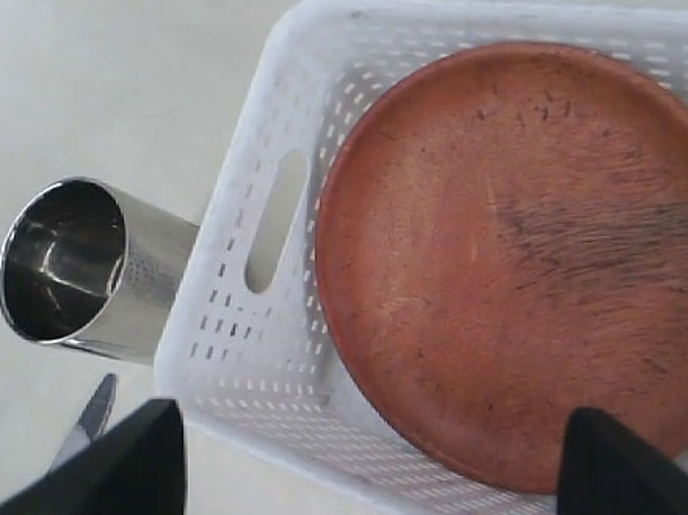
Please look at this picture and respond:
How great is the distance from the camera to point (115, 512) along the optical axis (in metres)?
0.085

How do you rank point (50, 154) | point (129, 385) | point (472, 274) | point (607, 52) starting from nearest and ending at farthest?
point (607, 52)
point (472, 274)
point (129, 385)
point (50, 154)

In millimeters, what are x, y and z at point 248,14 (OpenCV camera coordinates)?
(-48, -123, 395)

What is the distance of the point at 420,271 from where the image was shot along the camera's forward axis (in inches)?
10.80

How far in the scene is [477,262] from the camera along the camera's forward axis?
26.3cm

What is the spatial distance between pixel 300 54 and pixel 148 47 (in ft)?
0.612

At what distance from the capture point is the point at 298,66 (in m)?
0.268

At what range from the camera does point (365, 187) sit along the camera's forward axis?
276mm

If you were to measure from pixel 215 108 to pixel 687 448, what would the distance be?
26.5 cm

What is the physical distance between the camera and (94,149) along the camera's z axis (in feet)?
1.379

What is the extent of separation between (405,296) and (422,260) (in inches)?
0.60

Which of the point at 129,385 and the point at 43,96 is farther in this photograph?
the point at 43,96

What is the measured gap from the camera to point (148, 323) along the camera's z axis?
295mm

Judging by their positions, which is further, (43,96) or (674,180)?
(43,96)

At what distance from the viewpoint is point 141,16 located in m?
0.431

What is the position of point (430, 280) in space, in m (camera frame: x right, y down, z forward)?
(0.031, 0.008, 0.273)

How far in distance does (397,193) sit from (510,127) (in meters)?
0.047

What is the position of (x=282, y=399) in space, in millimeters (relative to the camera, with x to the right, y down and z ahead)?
(-23, 53, 288)

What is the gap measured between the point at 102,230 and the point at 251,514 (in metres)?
0.131

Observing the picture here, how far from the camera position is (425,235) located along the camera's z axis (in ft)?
0.891

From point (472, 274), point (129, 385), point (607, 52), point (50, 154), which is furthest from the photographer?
point (50, 154)

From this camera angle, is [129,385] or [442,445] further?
[129,385]

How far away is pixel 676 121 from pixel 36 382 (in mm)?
322
